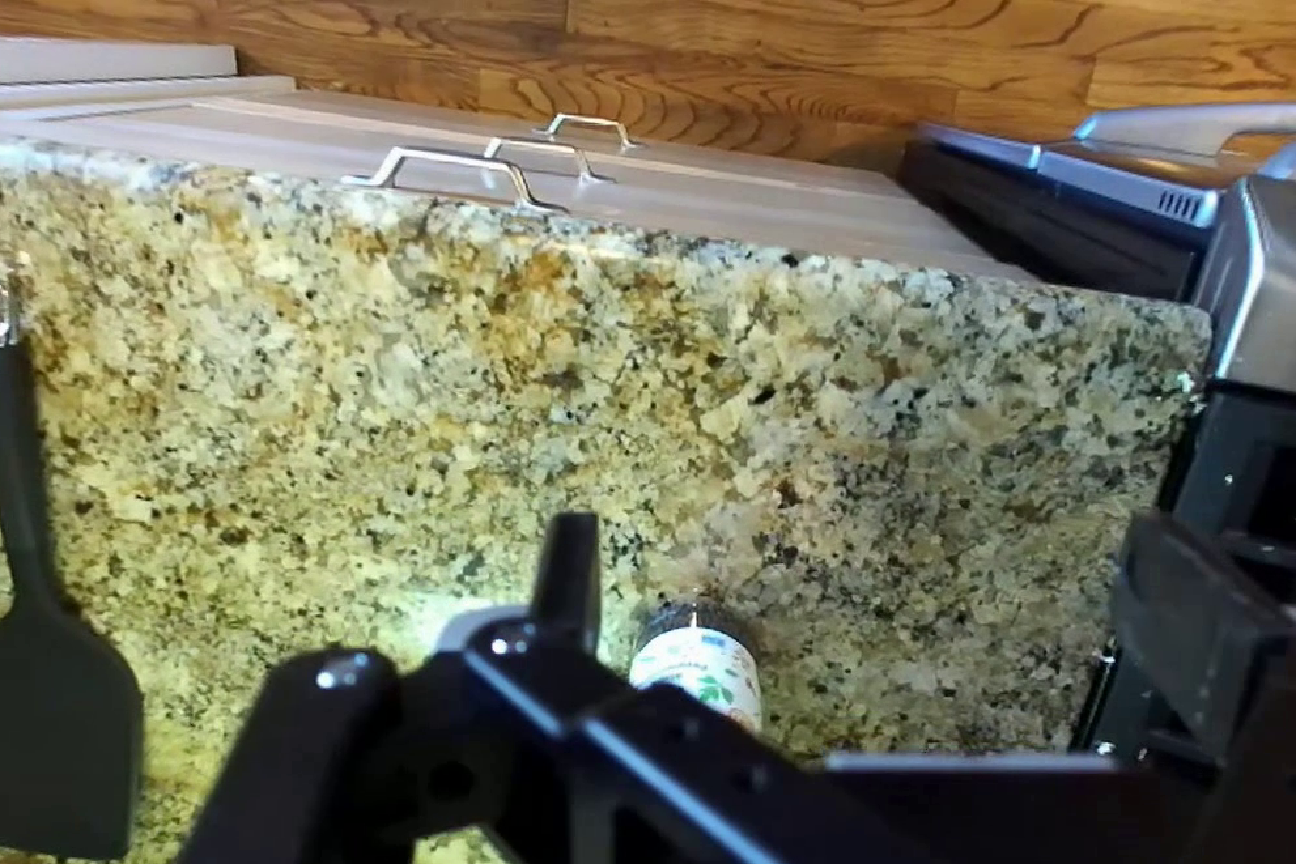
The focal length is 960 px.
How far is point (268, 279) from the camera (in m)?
0.453
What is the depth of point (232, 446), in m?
0.487
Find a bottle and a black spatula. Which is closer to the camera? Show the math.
Bottle: pixel (695, 664), depth ~ 45.3 cm
Black spatula: pixel (52, 706), depth ~ 54.2 cm
Depths: 45.3 < 54.2
Closer: bottle
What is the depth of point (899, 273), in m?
0.445
